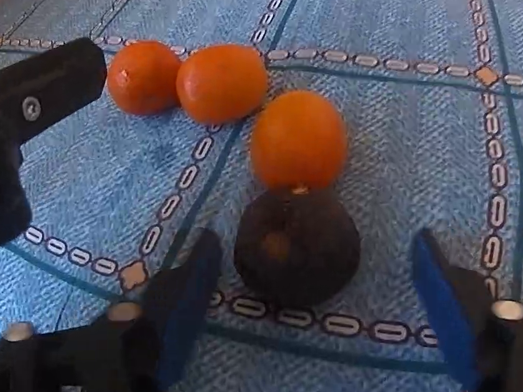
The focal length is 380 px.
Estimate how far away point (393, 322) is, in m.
0.113
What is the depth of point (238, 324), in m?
0.115
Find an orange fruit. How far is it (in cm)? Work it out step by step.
Pixel: (298, 137)
Edge pixels: (251, 138), (347, 139)
Size in pixels = sqrt((347 - 251)^2 + (139 - 138)^2) = 96 px
Real size: about 3.4 cm
Distance = focal length * real size / size in pixels = 380 * 3.4 / 96 = 13.5 cm
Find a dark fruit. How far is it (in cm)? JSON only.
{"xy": [298, 242], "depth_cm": 11.0}
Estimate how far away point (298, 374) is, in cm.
10.5
